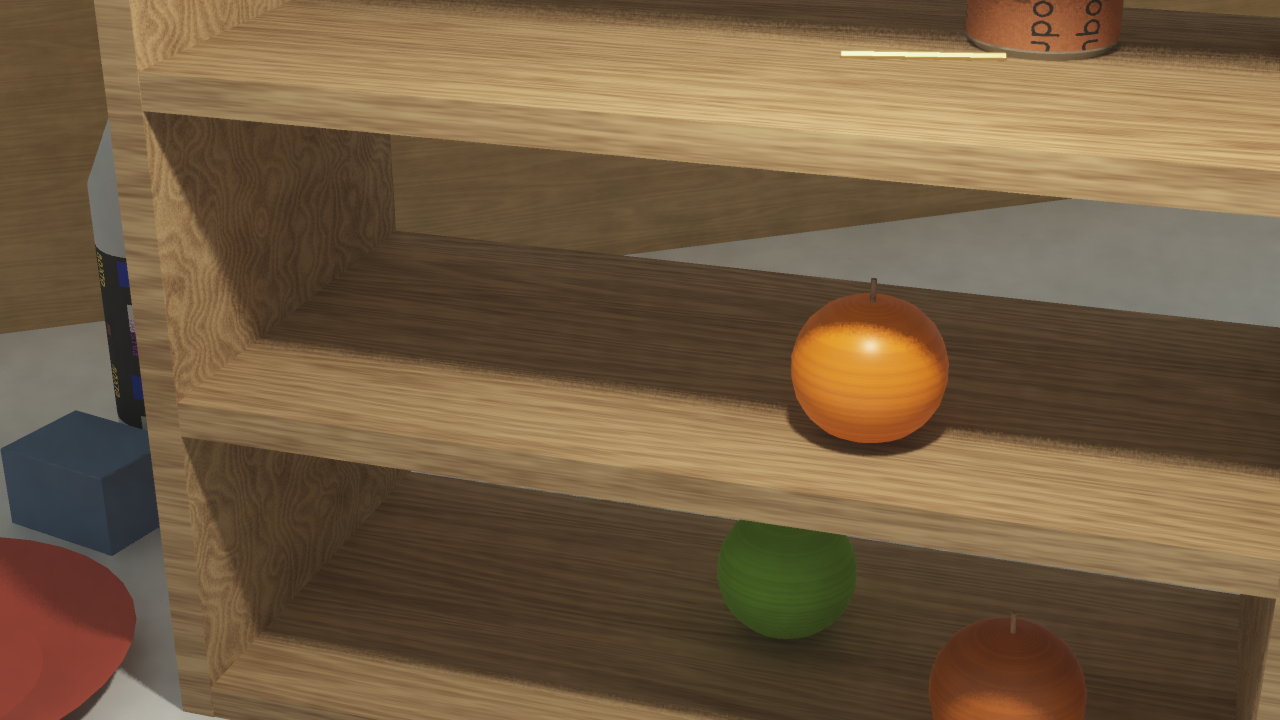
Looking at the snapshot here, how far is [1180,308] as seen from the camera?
1368 mm

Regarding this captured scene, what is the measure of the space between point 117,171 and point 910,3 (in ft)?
1.228

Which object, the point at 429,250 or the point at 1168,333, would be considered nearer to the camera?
the point at 1168,333

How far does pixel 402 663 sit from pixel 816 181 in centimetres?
71.7

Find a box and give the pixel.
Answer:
(83, 482)

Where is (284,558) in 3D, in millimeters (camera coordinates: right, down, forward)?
(-184, 103, 949)

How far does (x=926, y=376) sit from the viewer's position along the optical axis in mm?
759

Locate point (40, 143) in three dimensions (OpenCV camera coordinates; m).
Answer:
(-0.421, -0.152, 1.288)

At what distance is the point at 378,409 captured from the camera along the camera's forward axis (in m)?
0.821

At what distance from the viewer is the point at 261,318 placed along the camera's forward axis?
0.894 metres

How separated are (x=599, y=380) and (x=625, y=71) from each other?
0.510 ft

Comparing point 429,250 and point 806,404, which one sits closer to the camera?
point 806,404

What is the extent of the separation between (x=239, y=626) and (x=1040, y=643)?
1.276 feet

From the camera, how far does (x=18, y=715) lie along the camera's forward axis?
88.5 centimetres

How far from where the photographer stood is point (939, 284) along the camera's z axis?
141.4cm

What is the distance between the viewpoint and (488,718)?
86.6cm

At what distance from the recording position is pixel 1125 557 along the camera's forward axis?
71.6cm

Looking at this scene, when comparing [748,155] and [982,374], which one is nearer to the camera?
[748,155]
